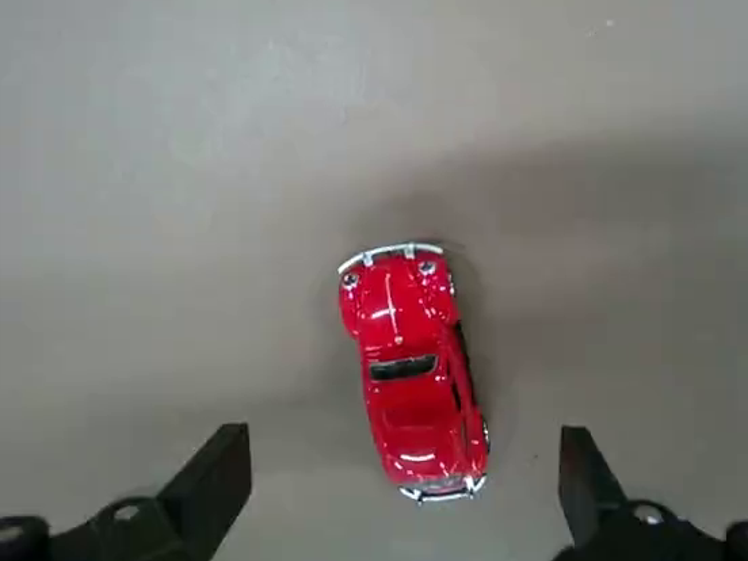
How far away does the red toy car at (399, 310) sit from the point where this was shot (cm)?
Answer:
roughly 19.9cm
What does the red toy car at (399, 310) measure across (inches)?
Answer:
roughly 1.6in
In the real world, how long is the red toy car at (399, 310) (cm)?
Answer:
roughly 11.3cm
